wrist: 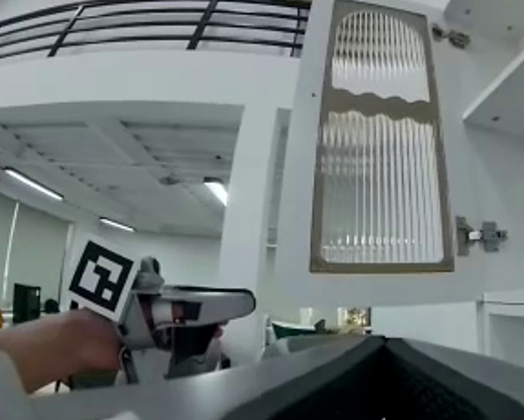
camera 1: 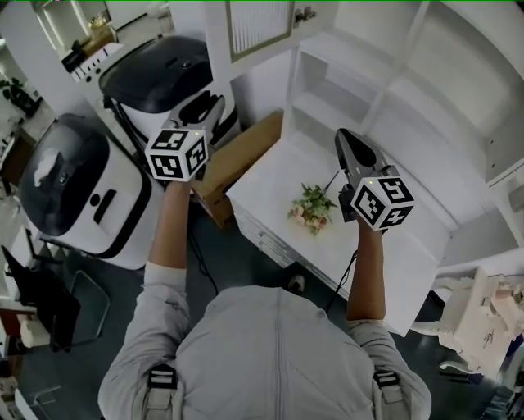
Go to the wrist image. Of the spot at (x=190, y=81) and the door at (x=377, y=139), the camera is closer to the door at (x=377, y=139).
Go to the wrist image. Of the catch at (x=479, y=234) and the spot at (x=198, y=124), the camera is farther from the spot at (x=198, y=124).
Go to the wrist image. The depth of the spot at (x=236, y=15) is 220.2 centimeters.
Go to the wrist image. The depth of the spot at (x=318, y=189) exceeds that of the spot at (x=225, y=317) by 8.0 centimeters.
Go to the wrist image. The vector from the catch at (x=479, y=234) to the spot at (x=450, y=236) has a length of 5.1 centimeters.
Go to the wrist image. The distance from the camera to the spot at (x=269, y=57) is 178.9 centimeters.
